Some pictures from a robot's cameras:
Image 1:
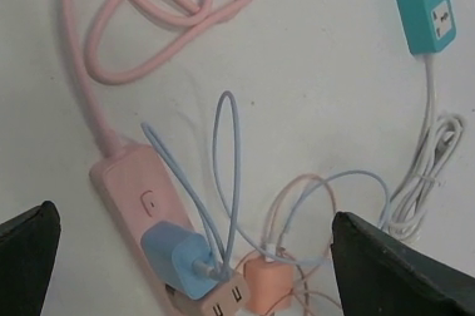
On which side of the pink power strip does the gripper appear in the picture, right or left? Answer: right
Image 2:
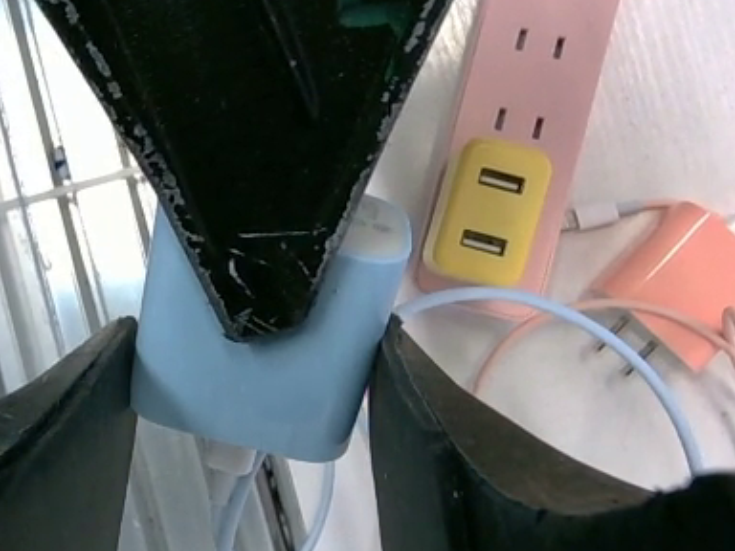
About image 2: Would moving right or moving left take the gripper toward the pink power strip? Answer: right
